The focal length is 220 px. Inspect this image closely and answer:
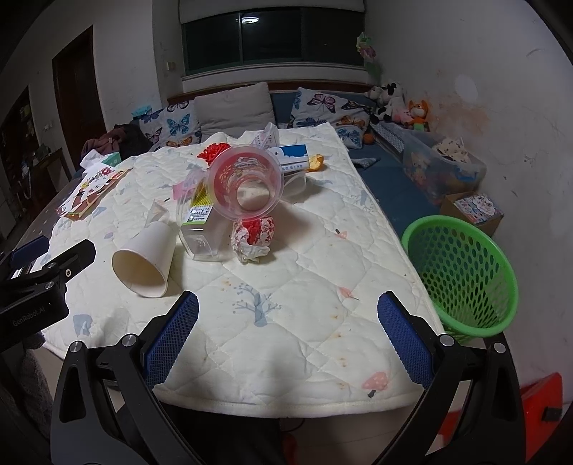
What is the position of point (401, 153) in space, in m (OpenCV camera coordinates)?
(0.663, -0.452, 1.117)

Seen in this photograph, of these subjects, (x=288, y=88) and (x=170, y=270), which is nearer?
(x=170, y=270)

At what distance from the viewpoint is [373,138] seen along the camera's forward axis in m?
1.469

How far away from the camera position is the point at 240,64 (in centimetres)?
189.0

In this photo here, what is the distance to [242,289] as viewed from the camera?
238 mm

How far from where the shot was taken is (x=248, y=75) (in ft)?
6.180

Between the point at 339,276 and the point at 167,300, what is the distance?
0.205m

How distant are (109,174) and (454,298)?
1.051 m

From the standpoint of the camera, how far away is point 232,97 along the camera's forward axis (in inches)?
54.46

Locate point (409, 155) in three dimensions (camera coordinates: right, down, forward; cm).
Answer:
(63.6, -39.7, 98.4)

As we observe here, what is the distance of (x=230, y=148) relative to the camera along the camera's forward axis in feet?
0.799

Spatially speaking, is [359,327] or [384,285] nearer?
[359,327]

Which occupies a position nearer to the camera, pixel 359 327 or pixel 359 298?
pixel 359 327

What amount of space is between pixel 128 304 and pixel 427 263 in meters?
0.571

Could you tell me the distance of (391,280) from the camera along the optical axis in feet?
0.780

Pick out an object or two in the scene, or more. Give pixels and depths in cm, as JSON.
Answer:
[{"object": "red plastic tub", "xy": [245, 186], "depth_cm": 27.8}, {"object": "storage box", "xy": [444, 167], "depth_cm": 74.4}, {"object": "white paper cup", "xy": [145, 255], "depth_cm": 19.5}, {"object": "crumpled red-white wrapper", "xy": [252, 238], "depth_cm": 25.0}, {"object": "blue-white box", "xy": [292, 157], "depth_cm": 32.3}, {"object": "yellow label", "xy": [201, 213], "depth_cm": 25.8}]

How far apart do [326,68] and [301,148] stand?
222.4 centimetres

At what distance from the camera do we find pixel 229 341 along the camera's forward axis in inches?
7.49
